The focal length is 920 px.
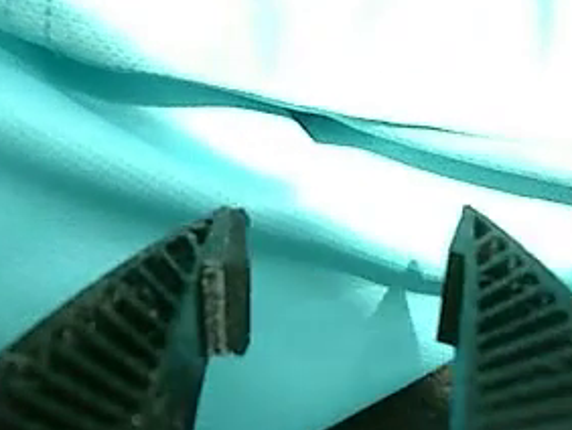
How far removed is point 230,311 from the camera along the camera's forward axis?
0.13m

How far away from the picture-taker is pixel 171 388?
108mm

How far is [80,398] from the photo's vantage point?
0.10m

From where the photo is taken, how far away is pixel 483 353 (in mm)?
104

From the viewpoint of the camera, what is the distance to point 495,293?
11.6 centimetres

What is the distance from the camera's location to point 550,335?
0.11 meters

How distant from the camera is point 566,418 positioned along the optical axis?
0.311 ft

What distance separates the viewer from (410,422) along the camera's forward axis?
0.25m

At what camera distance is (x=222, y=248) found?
0.13 meters
